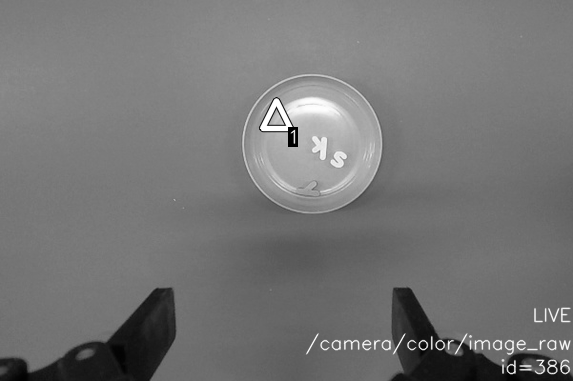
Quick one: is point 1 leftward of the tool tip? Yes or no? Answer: yes
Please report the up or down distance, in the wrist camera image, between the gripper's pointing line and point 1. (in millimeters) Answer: up: 90 mm
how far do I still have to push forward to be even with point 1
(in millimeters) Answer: about 378 mm
